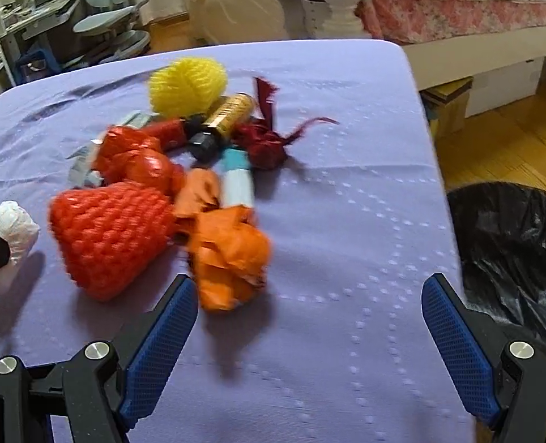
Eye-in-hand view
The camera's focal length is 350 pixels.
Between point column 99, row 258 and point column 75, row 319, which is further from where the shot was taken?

point column 75, row 319

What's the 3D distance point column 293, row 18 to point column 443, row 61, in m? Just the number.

0.477

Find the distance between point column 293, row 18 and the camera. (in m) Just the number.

0.887

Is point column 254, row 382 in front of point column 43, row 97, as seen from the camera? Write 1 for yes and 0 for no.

1

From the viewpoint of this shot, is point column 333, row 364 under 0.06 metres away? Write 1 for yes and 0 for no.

0

